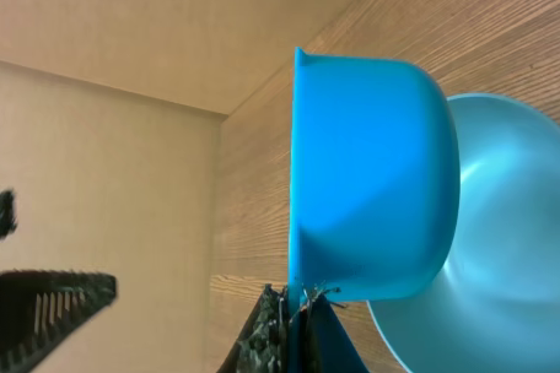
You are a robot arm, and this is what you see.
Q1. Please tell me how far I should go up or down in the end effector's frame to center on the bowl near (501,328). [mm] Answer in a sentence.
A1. Moving 130 mm down aligns it.

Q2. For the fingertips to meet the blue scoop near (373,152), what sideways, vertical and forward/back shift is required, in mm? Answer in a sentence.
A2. 17 mm right, 34 mm up and 19 mm forward to get there.

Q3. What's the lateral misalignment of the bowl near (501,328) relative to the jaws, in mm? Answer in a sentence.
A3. I'd say 127 mm right.

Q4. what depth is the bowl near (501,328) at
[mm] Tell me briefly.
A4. About 256 mm.

